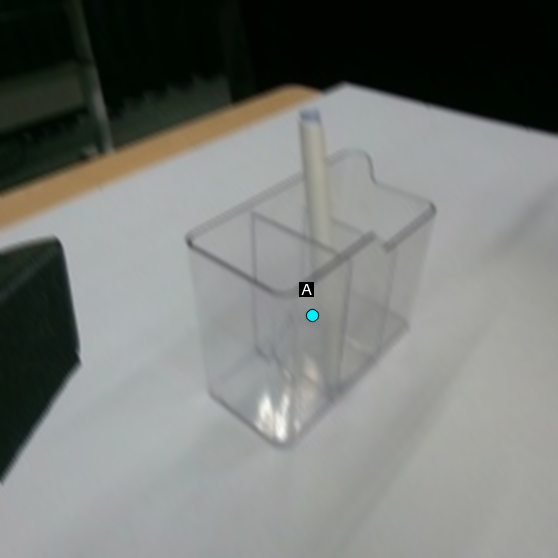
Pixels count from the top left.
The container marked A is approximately 15cm in width.
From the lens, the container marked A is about 21cm away.
